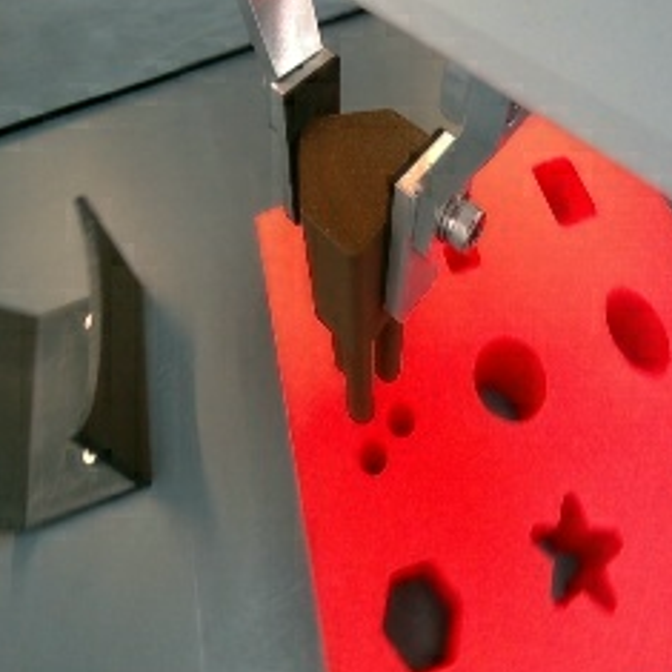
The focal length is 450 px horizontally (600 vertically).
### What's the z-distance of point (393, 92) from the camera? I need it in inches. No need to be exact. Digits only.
15

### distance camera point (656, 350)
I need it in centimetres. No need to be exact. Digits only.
23

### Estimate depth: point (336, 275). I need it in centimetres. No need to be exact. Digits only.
13

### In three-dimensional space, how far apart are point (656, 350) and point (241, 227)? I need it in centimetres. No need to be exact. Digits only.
27

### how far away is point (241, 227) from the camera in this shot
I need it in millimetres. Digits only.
340

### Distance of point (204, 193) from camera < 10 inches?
No

